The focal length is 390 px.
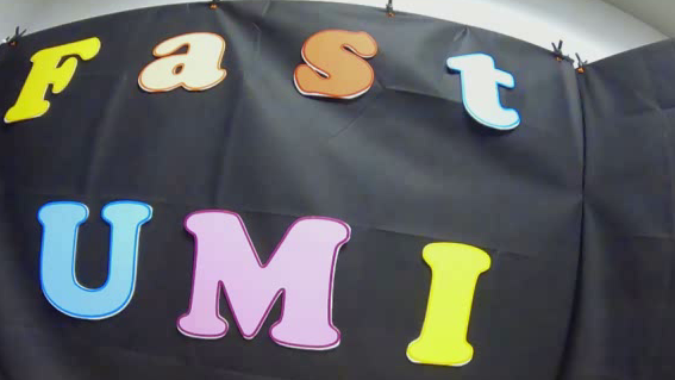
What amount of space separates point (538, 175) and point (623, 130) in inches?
14.56

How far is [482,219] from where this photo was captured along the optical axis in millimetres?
950

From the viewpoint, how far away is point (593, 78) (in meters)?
1.121

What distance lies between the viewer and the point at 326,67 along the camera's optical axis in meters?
1.049

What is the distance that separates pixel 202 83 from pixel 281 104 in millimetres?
236

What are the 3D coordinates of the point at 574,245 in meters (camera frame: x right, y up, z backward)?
(0.685, -0.136, -0.955)

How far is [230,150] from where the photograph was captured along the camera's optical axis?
0.941m

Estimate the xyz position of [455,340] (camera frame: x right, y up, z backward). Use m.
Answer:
(0.295, -0.399, -0.840)

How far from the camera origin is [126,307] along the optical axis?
791 mm

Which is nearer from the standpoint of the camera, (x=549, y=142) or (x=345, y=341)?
(x=345, y=341)

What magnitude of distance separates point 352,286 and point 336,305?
0.208ft

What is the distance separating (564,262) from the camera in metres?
0.935

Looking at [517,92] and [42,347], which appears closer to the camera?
[42,347]

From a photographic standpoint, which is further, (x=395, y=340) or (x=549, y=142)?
(x=549, y=142)

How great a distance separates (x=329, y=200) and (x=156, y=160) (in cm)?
45.8

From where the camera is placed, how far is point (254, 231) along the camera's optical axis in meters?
0.879

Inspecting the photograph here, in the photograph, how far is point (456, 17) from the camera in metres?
1.255

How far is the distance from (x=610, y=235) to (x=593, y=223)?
76 millimetres

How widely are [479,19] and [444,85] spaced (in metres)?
0.508

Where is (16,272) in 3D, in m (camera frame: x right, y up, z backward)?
(-0.888, -0.180, -0.770)

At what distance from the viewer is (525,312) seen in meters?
0.877
